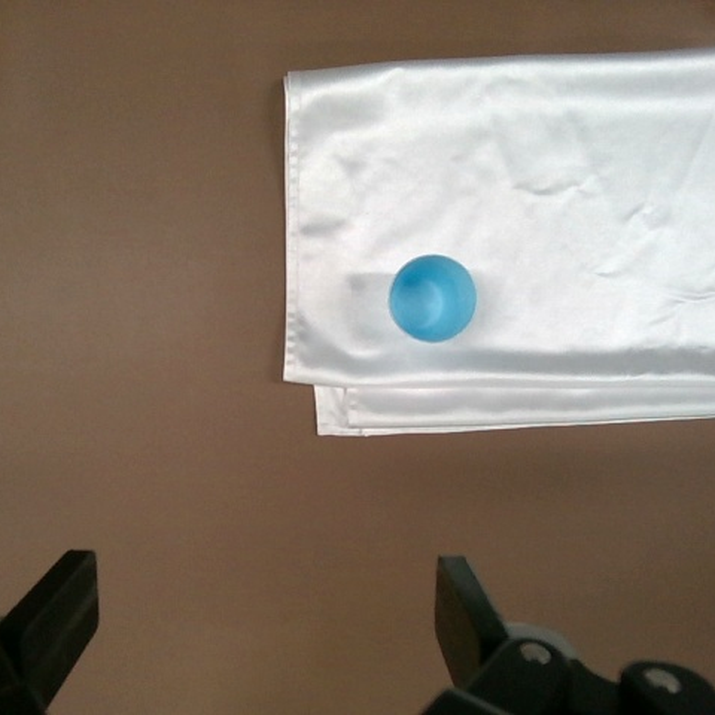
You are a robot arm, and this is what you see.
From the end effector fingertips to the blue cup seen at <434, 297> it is 36.0 centimeters.
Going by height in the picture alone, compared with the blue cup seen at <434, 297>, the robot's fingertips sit lower.
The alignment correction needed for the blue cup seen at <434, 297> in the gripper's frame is 11.9 centimeters right and 9.0 centimeters up.
